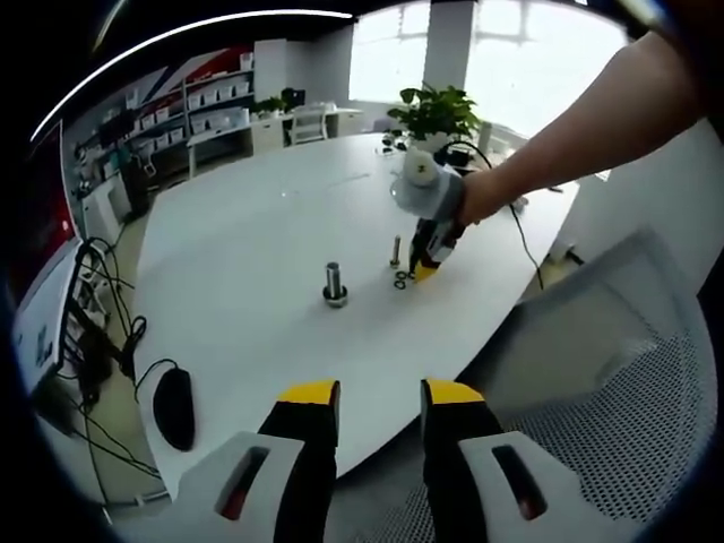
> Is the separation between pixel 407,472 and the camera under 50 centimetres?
yes
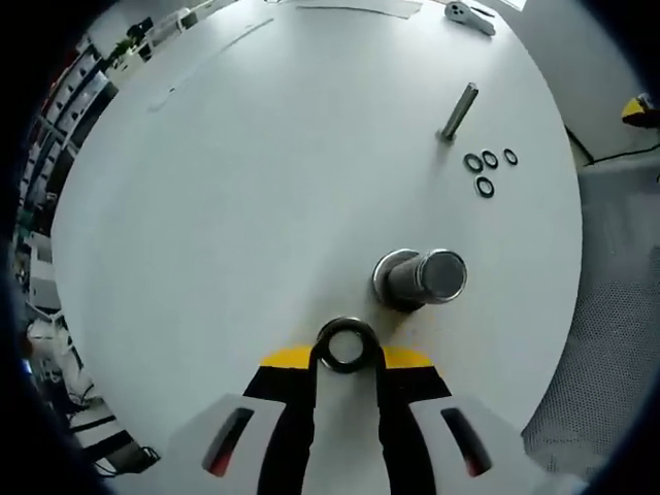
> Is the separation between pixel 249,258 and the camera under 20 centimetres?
yes
